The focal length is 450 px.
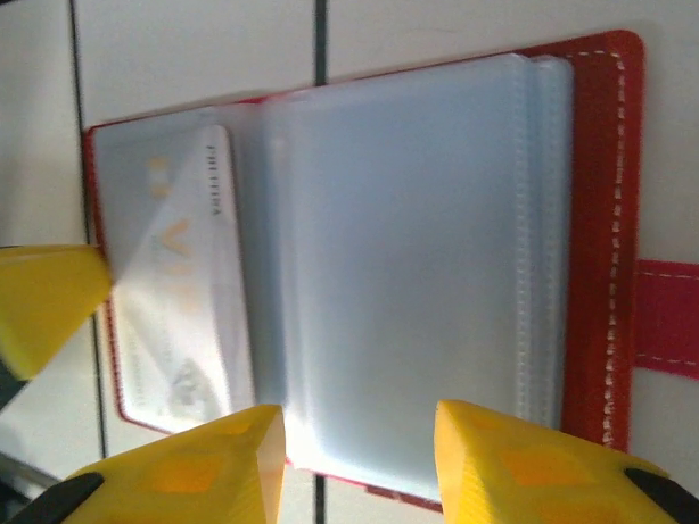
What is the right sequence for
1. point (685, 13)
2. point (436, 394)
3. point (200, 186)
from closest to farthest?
point (685, 13), point (436, 394), point (200, 186)

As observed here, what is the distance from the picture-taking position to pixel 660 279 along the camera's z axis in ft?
0.279

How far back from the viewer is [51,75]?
16.2 cm

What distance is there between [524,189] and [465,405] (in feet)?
0.145

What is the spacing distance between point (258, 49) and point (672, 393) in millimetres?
125

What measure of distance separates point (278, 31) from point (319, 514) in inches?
5.36

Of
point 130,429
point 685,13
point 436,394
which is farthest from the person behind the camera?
point 130,429

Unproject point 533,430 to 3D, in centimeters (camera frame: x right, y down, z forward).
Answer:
(3.1, 2.8, 7.5)

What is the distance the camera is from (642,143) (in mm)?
85

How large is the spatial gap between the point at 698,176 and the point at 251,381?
0.112 m

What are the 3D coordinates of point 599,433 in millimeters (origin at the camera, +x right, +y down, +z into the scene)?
(52, 36, 92)

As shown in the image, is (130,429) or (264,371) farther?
(130,429)

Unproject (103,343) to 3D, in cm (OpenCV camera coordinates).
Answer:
(-9.3, 3.1, 16.9)

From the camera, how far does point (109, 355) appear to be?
166 millimetres

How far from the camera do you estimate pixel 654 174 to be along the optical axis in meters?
0.085

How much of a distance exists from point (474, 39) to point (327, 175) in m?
0.044

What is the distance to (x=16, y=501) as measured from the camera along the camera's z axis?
215 millimetres

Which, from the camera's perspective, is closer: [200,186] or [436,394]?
[436,394]

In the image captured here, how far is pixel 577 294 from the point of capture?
0.090m

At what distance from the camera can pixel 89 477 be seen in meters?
0.064

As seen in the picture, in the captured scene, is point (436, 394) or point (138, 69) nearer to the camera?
point (436, 394)

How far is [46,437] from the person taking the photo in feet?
0.643
